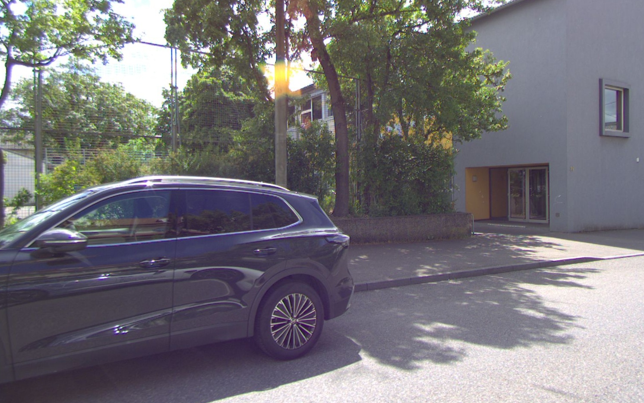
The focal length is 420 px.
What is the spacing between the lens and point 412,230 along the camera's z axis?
13244mm

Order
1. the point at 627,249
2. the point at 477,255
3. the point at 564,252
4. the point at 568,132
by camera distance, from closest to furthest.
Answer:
1. the point at 477,255
2. the point at 564,252
3. the point at 627,249
4. the point at 568,132

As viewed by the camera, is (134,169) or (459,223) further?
(459,223)

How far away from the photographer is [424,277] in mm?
7901

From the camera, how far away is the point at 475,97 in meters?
12.4

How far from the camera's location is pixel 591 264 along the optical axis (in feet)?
32.8

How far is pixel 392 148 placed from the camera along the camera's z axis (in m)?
12.7

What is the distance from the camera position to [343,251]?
436 cm

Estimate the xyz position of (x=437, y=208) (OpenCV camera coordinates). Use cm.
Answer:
(378, 20, 1416)

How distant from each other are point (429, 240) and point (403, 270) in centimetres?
526

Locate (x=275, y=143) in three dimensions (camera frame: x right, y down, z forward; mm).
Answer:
(-1105, -1328, 10012)

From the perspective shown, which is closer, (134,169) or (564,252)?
(134,169)

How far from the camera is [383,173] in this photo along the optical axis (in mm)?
13259

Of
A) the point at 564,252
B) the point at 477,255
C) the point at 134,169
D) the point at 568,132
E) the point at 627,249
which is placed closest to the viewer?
the point at 134,169

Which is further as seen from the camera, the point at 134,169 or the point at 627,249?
the point at 627,249

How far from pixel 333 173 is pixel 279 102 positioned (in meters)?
3.17

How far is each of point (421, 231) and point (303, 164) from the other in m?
4.49

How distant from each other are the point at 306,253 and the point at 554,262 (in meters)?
8.35

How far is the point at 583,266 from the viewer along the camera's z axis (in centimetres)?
956

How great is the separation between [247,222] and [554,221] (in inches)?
681

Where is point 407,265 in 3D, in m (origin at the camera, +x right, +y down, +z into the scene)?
(1.72, 1.24, 8.68)

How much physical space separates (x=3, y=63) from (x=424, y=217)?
36.9 ft

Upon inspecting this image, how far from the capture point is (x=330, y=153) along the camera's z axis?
39.0 feet
